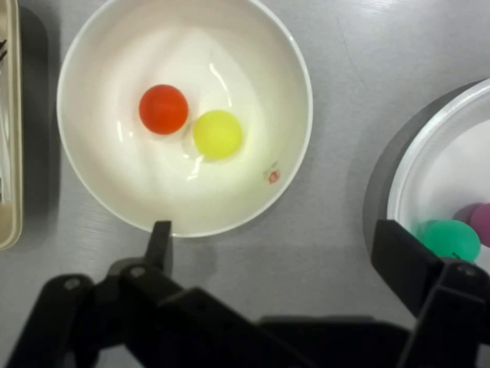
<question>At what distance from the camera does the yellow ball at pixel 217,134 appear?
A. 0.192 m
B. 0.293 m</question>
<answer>B</answer>
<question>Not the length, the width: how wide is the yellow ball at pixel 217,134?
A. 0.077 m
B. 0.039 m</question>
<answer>B</answer>
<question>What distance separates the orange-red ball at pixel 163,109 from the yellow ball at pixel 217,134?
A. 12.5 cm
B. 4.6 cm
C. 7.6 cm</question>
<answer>B</answer>
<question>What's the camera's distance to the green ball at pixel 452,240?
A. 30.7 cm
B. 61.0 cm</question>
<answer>A</answer>
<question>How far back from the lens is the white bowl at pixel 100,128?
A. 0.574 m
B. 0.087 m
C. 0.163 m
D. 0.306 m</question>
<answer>D</answer>
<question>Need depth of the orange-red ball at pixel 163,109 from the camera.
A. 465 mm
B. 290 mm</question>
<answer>B</answer>
